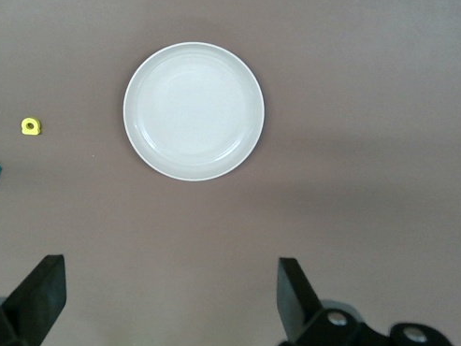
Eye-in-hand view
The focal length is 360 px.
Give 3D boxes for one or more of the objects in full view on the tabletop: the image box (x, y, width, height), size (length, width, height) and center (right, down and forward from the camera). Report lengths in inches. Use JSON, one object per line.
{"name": "white plate", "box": [123, 42, 142, 138], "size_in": [7.6, 7.6, 0.7], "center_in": [-2.1, -3.4, 20.2]}

